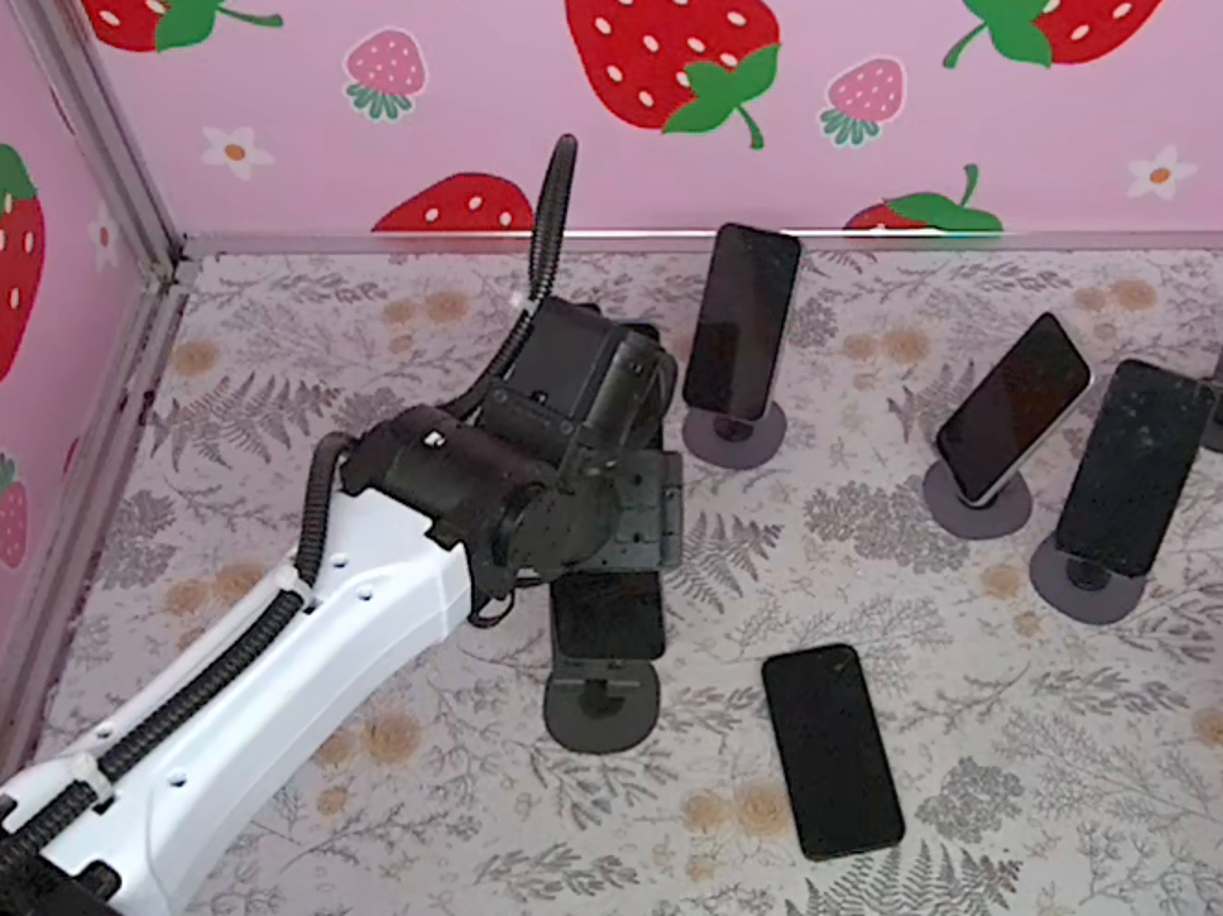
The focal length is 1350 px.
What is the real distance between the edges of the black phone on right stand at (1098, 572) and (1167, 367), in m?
0.152
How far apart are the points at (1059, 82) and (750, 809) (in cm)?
65.1
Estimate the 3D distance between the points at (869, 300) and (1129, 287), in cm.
23.5
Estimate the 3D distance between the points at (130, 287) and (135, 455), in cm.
22.3
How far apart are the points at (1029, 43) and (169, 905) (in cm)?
91.7
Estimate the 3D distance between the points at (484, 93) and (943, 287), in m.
0.436
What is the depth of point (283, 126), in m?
1.171
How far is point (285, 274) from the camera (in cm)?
120.9
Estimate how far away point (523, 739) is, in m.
0.934
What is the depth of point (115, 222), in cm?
120.6
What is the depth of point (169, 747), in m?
0.457
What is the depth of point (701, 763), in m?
0.922
